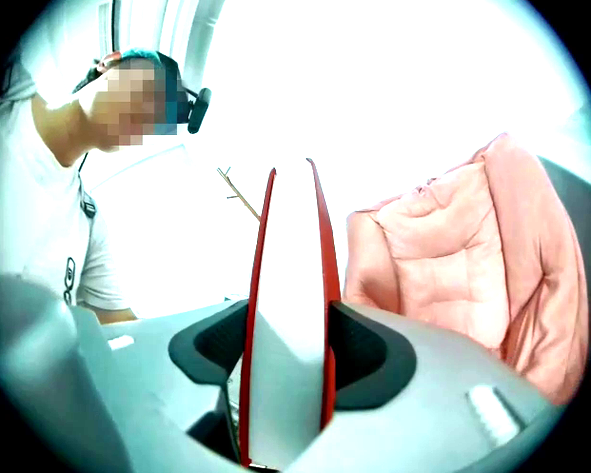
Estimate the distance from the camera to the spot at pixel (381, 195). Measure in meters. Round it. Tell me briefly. Depth: 0.63 m.
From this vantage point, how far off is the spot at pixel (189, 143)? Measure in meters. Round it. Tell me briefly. Roughly 1.18 m.
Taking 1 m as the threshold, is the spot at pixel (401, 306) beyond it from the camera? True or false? False.
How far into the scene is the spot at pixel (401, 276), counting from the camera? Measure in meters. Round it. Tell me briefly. It's about 0.43 m away.
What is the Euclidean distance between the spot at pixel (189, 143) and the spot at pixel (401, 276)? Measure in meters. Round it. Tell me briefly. Close to 2.06 m.
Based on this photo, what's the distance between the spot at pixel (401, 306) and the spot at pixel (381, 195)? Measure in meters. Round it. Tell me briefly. Looks like 0.50 m.
